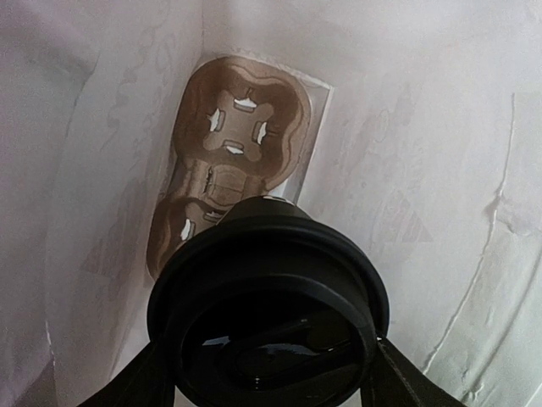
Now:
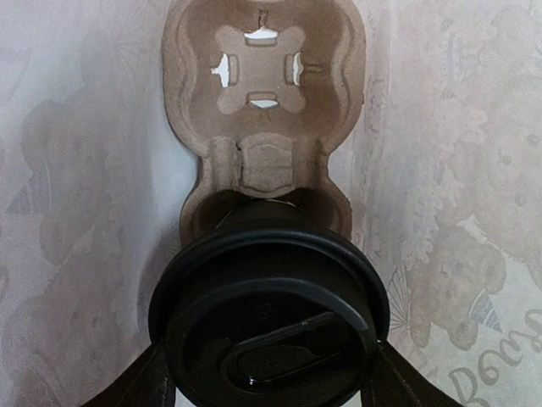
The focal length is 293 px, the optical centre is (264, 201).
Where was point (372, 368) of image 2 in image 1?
on the gripper
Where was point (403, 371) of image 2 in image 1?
on the gripper
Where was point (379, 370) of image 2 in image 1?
on the gripper
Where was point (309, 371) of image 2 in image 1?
moved
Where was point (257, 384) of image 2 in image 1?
moved
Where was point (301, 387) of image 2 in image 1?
moved
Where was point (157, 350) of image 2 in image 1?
on the gripper
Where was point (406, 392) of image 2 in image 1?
on the gripper
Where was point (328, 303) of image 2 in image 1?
on the gripper
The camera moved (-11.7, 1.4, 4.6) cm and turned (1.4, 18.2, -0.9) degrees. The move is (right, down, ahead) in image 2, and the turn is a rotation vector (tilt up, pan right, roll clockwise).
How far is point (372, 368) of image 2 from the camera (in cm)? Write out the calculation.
Same point in image 1: it moves with the camera, so can't triangulate
Depth ≈ 7.8 cm
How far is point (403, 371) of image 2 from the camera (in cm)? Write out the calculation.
Same point in image 1: it moves with the camera, so can't triangulate
Depth ≈ 6.4 cm
